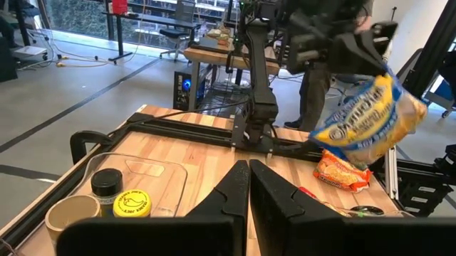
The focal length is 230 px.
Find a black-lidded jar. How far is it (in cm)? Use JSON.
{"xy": [107, 183], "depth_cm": 34.4}
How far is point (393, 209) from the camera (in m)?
0.548
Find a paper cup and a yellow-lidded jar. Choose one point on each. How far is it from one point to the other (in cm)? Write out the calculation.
Paper cup: at (78, 207), depth ~ 30.0 cm
Yellow-lidded jar: at (132, 202), depth ~ 31.3 cm
Offset across the image ~ 6.5 cm
Depth offset = 31.3 - 30.0 = 1.3 cm
Distance = sqrt(offset across the image**2 + depth offset**2) = sqrt(6.5**2 + 1.3**2) = 6.6 cm
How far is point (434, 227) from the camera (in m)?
0.036
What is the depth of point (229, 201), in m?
0.066
